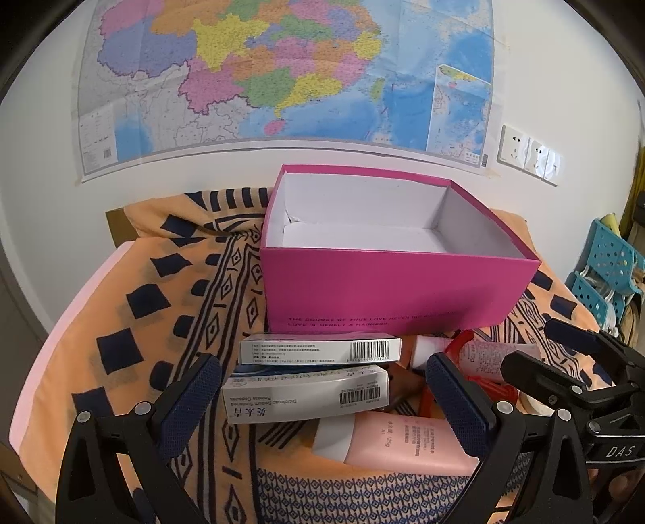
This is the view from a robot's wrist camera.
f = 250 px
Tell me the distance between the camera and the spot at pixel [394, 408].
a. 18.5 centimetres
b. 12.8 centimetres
a.
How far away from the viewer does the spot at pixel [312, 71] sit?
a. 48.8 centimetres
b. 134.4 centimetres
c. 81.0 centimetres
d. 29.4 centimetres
d.
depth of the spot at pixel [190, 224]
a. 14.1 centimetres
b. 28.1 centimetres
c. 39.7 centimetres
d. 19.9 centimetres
c.
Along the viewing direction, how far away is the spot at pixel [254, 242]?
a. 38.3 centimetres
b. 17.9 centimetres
a.
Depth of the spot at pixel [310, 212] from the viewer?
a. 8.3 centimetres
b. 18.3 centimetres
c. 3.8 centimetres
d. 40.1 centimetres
d.
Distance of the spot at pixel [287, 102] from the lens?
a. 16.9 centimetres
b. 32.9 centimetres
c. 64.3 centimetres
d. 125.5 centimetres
b.
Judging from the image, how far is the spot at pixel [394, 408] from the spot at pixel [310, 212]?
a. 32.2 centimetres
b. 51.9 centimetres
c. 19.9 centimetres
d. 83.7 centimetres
a.
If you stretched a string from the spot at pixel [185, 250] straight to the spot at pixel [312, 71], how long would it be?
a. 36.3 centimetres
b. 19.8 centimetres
a.
